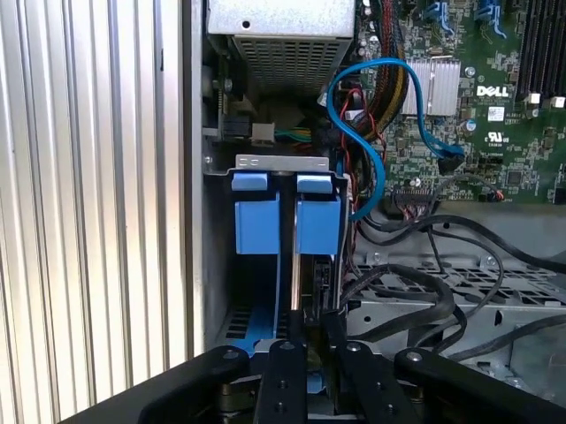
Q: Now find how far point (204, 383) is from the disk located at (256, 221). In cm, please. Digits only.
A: 9.0
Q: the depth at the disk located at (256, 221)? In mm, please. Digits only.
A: 171
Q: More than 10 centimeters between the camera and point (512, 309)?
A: yes
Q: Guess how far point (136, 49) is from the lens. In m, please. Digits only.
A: 0.302
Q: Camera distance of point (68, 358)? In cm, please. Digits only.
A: 34.3
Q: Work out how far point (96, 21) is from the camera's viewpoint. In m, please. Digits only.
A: 0.298
